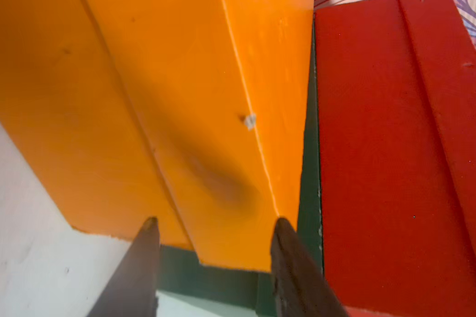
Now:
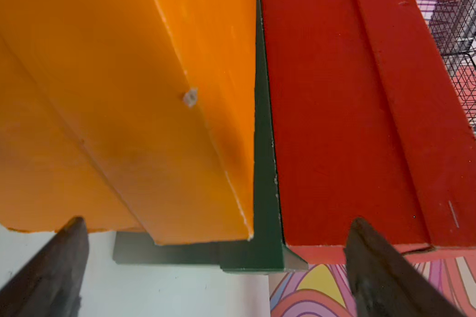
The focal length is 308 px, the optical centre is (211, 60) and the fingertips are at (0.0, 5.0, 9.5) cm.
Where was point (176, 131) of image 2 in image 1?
[231, 152]
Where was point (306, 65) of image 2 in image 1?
[358, 118]
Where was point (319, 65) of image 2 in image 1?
[373, 120]
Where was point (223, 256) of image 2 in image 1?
[259, 300]
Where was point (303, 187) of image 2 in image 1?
[349, 243]
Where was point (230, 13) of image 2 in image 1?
[284, 57]
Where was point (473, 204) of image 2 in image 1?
out of view
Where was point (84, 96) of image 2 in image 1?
[161, 112]
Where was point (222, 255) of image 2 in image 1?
[258, 298]
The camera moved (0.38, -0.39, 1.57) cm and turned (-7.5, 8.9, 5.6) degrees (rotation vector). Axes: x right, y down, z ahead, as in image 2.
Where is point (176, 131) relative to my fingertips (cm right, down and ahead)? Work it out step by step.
Same point in image 1: (231, 152)
Lens distortion: small
Corrected for the turn = (231, 152) rotated by (7.5, -8.9, -5.6) degrees = (190, 109)
Disparity in y = 109 - 131 = -22 px
Pixels from centre = 109 - 60 = 49 px
Depth = (focal length · move down - pixels from centre · move ahead) / disparity = (308 · (-0.39) - 49 · 1.57) / (-22) = (-120.12 - 76.93) / (-22) = -197.05 / (-22) = 9.0 cm
Right of the camera ≈ -1.0 cm
Down from the camera ≈ 1.9 cm
Offset = (right, down, depth) - fingertips = (-1.0, 1.9, 9.0) - (0.0, 5.0, 9.5) = (-1.0, -3.1, -0.5) cm
Between the fingers? no
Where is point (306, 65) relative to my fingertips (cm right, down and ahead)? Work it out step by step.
Same point in image 1: (358, 118)
Lens distortion: small
Corrected for the turn = (358, 118) rotated by (7.5, -8.9, -5.6) degrees = (304, 64)
Disparity in x = 304 - 306 = -2 px, too small to triangulate
Depth ≈ 24.1 cm
Right of the camera = (x - centre x) · depth / focal length = (306 - 211) · 24.1 / 308 = 7.4 cm
Down from the camera = (y - centre y) · depth / focal length = (65 - 60) · 24.1 / 308 = 0.4 cm
Offset = (right, down, depth) - fingertips = (7.4, 0.4, 24.1) - (0.0, 5.0, 9.5) = (7.4, -4.6, 14.6) cm
Between the fingers? no
